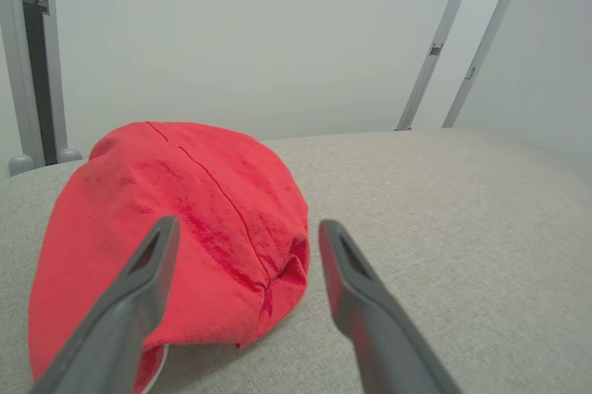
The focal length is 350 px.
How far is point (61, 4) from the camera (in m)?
0.522
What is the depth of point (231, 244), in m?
0.209
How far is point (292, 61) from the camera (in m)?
0.813
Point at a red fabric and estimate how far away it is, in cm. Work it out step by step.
Position in the image: (191, 171)
Edges: (44, 241), (306, 274)
Span in the image = √((306 - 44)² + (274 - 241)²) = 264 px
Physical span ≈ 16.7 cm
Distance = focal length · physical span / span in the image = 350 · 16.7 / 264 = 22.1 cm
